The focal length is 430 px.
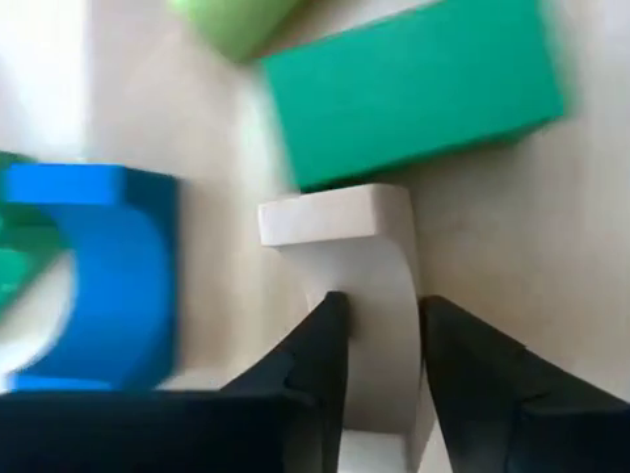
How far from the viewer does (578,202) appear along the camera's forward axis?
0.102 meters

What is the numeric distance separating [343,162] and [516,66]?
0.035 metres

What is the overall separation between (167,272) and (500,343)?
84 mm

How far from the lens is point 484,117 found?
75 mm

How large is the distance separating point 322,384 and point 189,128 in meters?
0.083

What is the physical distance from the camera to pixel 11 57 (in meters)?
0.126

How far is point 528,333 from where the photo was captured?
10.6 centimetres

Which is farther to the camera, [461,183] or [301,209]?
[461,183]

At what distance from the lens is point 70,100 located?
0.124 metres

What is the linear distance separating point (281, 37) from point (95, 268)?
0.264ft

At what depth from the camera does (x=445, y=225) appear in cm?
10.8

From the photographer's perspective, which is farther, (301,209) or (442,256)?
(442,256)

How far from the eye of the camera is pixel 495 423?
0.062 metres

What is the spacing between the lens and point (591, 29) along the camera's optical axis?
0.099 meters

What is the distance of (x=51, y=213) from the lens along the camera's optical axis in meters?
0.107

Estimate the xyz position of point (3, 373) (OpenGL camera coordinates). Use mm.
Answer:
(-95, -42, -133)

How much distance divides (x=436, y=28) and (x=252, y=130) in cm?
5.6

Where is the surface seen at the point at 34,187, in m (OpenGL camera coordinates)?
(-0.065, 0.011, -0.101)

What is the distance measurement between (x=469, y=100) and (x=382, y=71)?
17mm

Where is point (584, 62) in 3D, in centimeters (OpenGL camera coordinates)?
(6.6, 4.2, -10.0)
